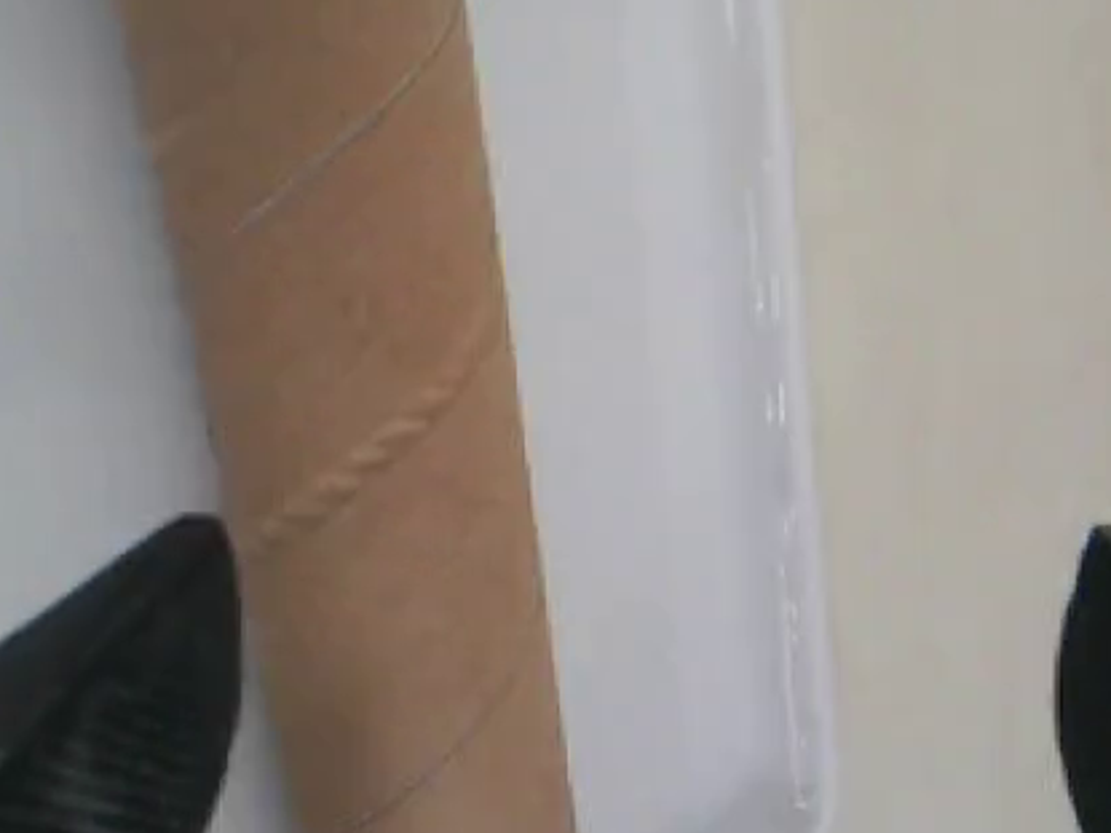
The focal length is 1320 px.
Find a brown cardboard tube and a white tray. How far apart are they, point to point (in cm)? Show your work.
Brown cardboard tube: pixel (333, 269), depth ≈ 18.7 cm
White tray: pixel (654, 212), depth ≈ 28.1 cm
Difference in the image plane ≈ 4.6 cm
Depth difference = 28.1 − 18.7 = 9.4 cm
Distance = √(difference in the image plane² + depth difference²) = √(4.6² + 9.4²) = 10.5 cm
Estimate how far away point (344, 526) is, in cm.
19.4
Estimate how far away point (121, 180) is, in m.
0.21
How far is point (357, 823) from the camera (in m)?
0.21
